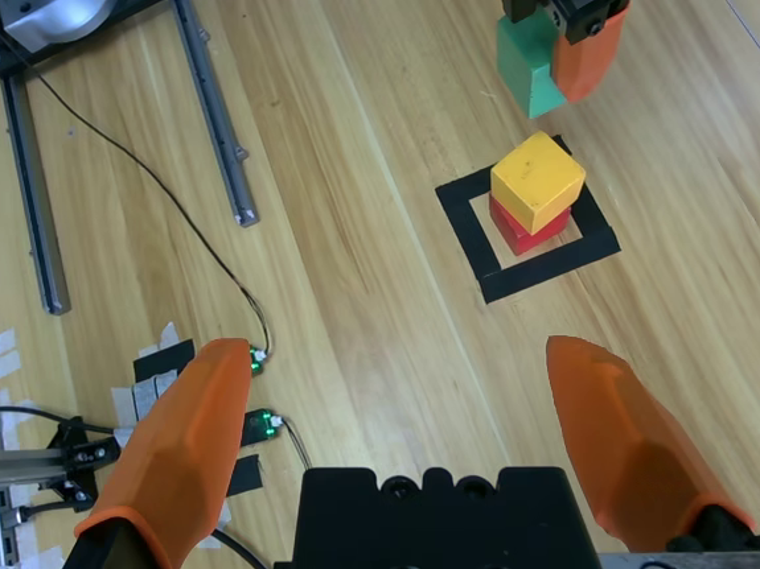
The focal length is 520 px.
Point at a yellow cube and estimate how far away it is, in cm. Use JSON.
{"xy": [539, 180], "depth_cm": 30.6}
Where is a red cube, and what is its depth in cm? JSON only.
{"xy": [521, 242], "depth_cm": 35.6}
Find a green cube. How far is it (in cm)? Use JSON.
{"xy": [525, 41], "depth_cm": 25.4}
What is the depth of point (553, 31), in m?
0.249
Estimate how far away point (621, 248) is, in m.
0.368
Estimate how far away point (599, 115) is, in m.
0.391
